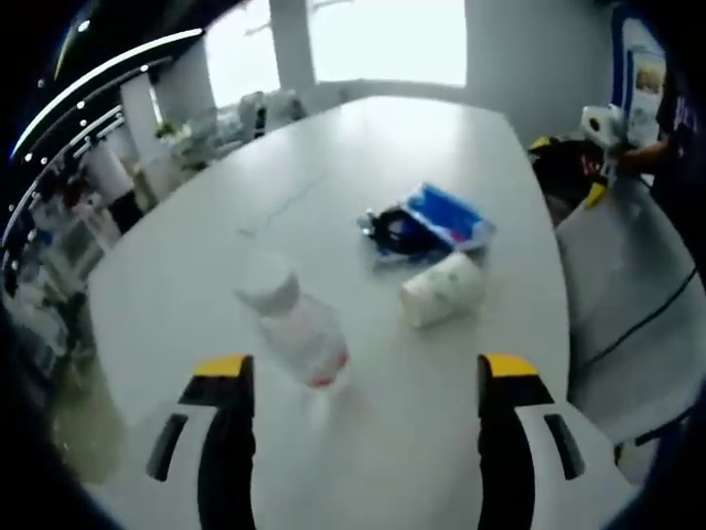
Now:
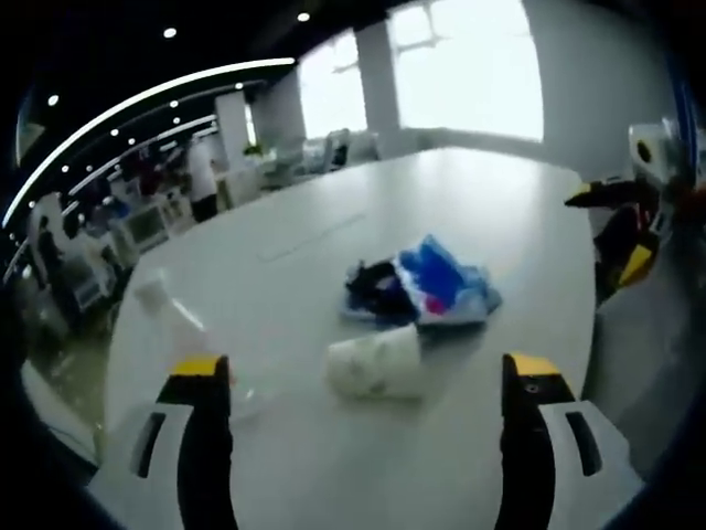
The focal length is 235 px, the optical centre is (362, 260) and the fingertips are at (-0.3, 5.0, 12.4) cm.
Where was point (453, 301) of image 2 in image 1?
[471, 232]
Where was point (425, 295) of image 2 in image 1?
[447, 230]
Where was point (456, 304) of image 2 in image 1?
[473, 233]
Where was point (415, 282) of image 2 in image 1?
[432, 221]
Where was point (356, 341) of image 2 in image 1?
[425, 276]
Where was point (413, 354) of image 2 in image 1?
[477, 274]
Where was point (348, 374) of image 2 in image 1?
[433, 302]
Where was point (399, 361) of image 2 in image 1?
[469, 282]
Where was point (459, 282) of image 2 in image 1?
[467, 216]
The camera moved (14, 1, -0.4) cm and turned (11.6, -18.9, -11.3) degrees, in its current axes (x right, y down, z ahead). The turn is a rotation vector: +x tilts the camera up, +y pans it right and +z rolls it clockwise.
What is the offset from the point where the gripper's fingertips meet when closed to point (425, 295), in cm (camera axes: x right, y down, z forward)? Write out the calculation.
Match in image 1: (447, 230)
Lens distortion: small
Corrected for the turn = (447, 230) rotated by (-11.6, 18.9, 11.3) degrees = (551, 306)
Disparity in x = 551 - 425 = 126 px
Pixels from centre = 551 - 362 = 189 px
Depth = (focal length · move right - pixels from centre · move ahead) / disparity = (235 · 14 - 189 · (-0.4)) / 126 = (3290 - (-75.6)) / 126 = 3365.6 / 126 = 26.7 cm
Right of the camera ≈ 7.3 cm
Down from the camera ≈ 4.1 cm
From the fingertips = (right, down, depth) - fingertips = (7.3, 4.1, 26.7) - (-0.3, 5.0, 12.4) = (7.6, -0.9, 14.3) cm
If I closed now, would that point be between the fingertips? no
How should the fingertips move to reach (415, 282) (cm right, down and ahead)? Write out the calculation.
Match in image 1: (432, 221)
Lens distortion: small
Corrected for the turn = (432, 221) rotated by (-11.6, 18.9, 11.3) degrees = (531, 292)
Disparity in x = 531 - 415 = 116 px
Pixels from centre = 531 - 362 = 169 px
Depth = (focal length · move right - pixels from centre · move ahead) / disparity = (235 · 14 - 169 · (-0.4)) / 116 = (3290 - (-67.6)) / 116 = 3357.6 / 116 = 28.9 cm
Right of the camera = (x - centre x) · depth / focal length = (415 - 362) · 28.9 / 235 = 6.5 cm
Down from the camera = (y - centre y) · depth / focal length = (282 - 260) · 28.9 / 235 = 2.7 cm
From the fingertips = (right, down, depth) - fingertips = (6.5, 2.7, 28.9) - (-0.3, 5.0, 12.4) = (6.8, -2.3, 16.5) cm
If I closed now, would that point be between the fingertips? no
